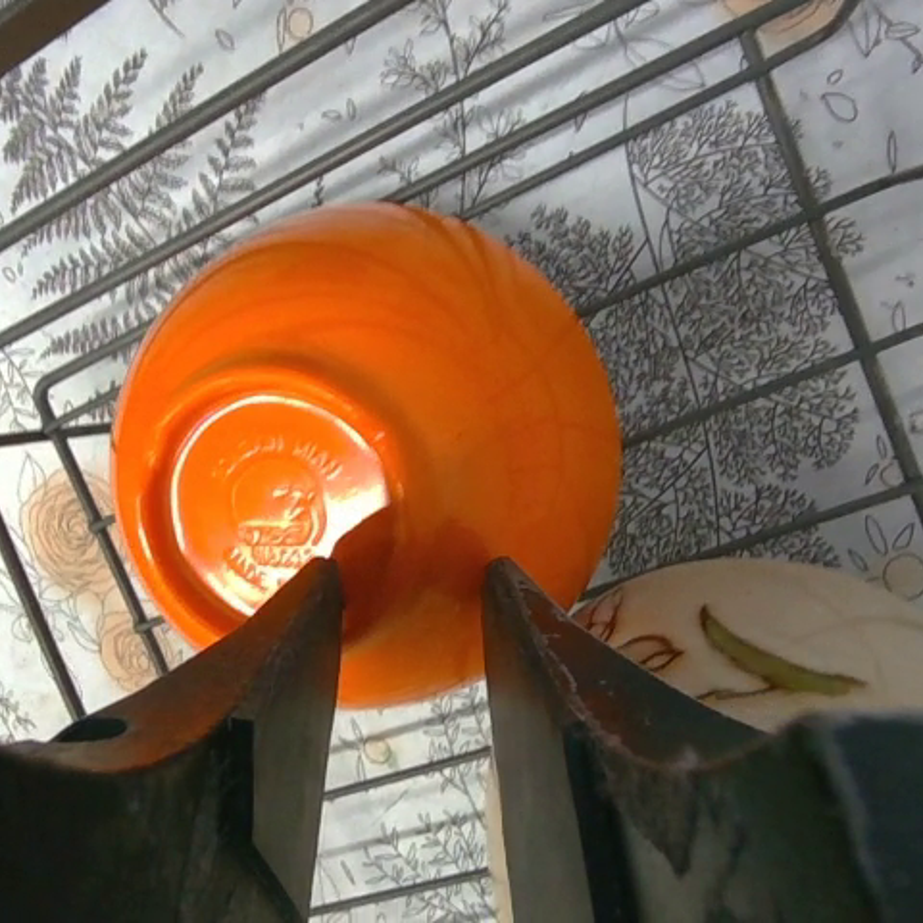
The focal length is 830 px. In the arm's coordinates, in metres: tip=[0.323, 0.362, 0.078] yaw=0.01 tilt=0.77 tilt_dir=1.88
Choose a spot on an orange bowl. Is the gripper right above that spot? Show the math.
Orange bowl: pixel (364, 385)
Going straight down, the gripper lands at: (411, 573)
Error right in the image ≈ -0.007 m
Error up in the image ≈ 0.034 m
Image right, in the arm's axes = (cos(yaw), sin(yaw)) = (cos(0.01), sin(0.01)) = (1.000, 0.010)
Image up, in the arm's axes = (-sin(yaw), cos(yaw)) = (-0.010, 1.000)
Move = error right · image right + error up · image up = -0.007 · (1.000, 0.010) + 0.034 · (-0.010, 1.000) = (-0.007, 0.034) m
Target = tip + move = (0.323, 0.362) + (-0.007, 0.034) = (0.316, 0.396) m
Distance to move = √((-0.007)² + 0.034²) = 0.035 m
Lined up (within 0.02 m)? 0.035 ≥ 0.02, so no
